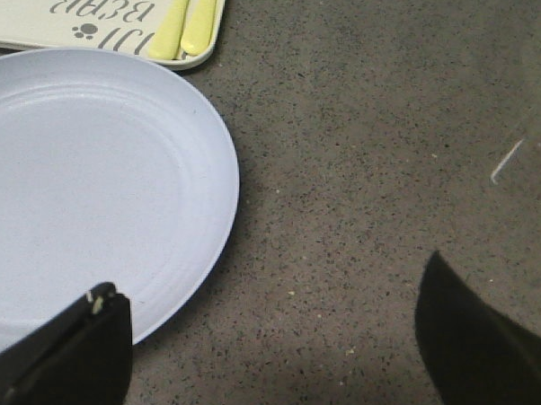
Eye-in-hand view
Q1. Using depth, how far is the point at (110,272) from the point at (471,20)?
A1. about 38.5 cm

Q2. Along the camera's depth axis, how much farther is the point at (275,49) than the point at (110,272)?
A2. about 11.5 cm

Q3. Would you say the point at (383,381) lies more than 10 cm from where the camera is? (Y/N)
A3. Y

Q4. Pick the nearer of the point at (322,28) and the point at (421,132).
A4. the point at (421,132)

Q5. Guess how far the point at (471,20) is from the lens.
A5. about 41.5 cm

